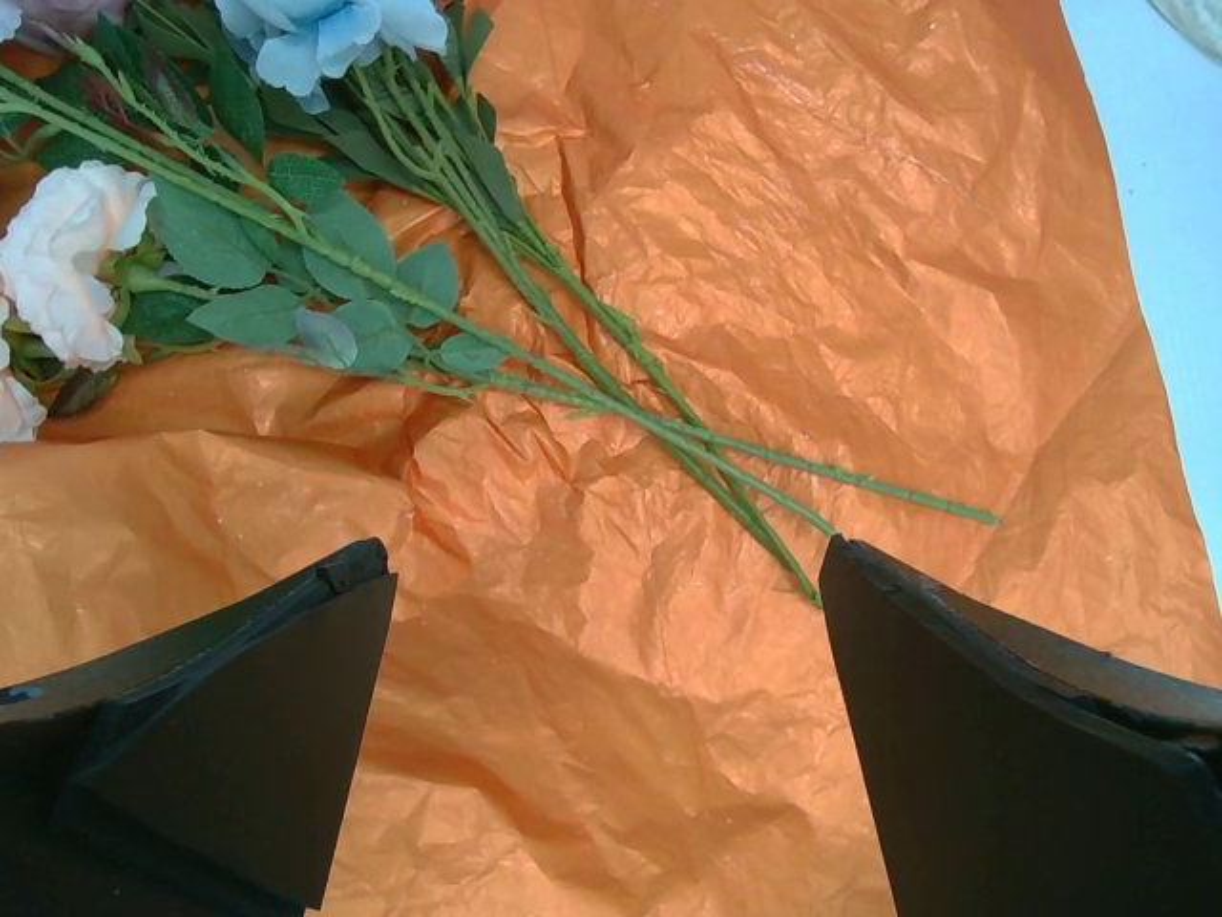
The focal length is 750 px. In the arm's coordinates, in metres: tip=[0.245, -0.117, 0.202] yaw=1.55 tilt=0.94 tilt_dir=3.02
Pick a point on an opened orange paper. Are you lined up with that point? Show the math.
Opened orange paper: pixel (802, 230)
Going straight down, the gripper lands at: (553, 527)
Error right in the image ~ 0.117 m
Error up in the image ~ 0.140 m
Image right, in the arm's axes = (cos(yaw), sin(yaw)) = (cos(1.55), sin(1.55)) = (0.021, 1.000)
Image up, in the arm's axes = (-sin(yaw), cos(yaw)) = (-1.000, 0.021)
Move = error right * image right + error up * image up = 0.117 * (0.021, 1.000) + 0.140 * (-1.000, 0.021) = (-0.138, 0.120) m
New position = tip + move = (0.245, -0.117) + (-0.138, 0.120) = (0.107, 0.003) m
Length of the move = sqrt((-0.138)**2 + 0.120**2) = 0.183 m
Lined up (within 0.02 m)? 0.183 >= 0.02, so no
